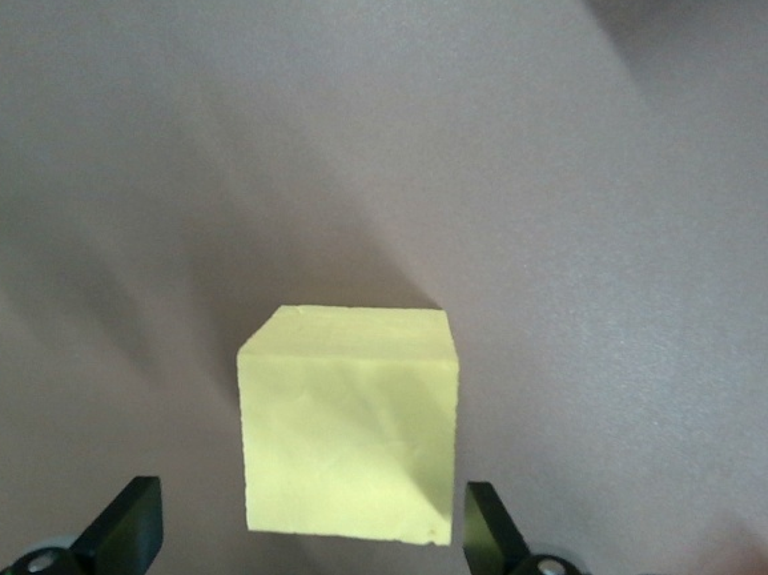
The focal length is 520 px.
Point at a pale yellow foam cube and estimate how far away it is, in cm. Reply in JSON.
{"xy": [349, 387], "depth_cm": 14.7}
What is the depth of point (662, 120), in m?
0.171
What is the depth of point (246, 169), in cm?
19.2
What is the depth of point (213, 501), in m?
0.229
